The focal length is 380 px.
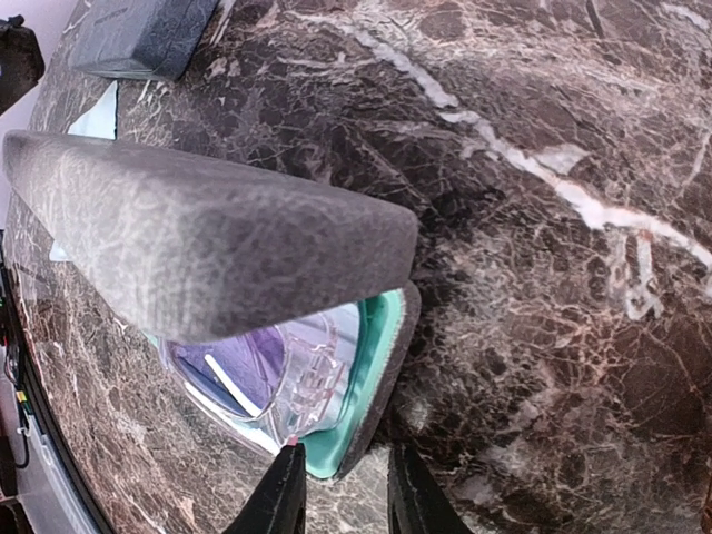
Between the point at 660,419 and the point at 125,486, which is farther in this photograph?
the point at 125,486

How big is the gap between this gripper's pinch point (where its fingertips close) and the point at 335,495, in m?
0.037

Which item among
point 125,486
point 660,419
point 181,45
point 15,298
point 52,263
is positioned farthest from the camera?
point 15,298

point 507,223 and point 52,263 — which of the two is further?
point 52,263

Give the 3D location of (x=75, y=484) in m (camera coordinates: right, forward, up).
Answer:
(-0.258, 0.259, -0.206)

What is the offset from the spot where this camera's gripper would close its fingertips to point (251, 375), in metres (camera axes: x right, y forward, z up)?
(-0.027, 0.009, 0.022)

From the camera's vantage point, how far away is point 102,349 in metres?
0.208

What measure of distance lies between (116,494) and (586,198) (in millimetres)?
317

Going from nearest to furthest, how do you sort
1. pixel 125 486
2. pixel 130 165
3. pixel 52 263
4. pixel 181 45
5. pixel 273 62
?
pixel 130 165 → pixel 273 62 → pixel 181 45 → pixel 125 486 → pixel 52 263

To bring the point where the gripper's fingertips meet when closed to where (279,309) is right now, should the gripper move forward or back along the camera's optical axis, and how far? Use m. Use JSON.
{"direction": "back", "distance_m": 0.046}

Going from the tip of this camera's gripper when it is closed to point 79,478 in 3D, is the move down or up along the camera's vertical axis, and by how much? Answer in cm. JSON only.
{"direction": "down", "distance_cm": 13.9}

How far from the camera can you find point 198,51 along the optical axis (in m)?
0.171

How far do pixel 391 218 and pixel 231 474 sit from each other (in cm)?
13.7

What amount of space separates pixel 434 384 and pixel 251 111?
124 mm

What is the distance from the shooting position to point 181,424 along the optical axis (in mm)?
162

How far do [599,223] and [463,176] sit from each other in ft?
0.130

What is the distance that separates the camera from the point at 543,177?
0.090m

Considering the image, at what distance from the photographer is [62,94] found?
1.031 ft

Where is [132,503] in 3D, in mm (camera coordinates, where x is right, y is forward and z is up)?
(-143, 195, -158)

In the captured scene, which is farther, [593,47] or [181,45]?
[181,45]

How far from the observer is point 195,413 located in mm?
157

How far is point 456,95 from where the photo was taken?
103mm

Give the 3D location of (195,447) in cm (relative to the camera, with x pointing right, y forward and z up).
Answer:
(-7.1, 15.7, -8.5)

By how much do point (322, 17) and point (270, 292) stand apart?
134mm

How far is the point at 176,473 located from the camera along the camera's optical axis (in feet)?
0.545

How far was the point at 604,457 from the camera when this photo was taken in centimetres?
7.7

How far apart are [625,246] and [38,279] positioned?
444 millimetres
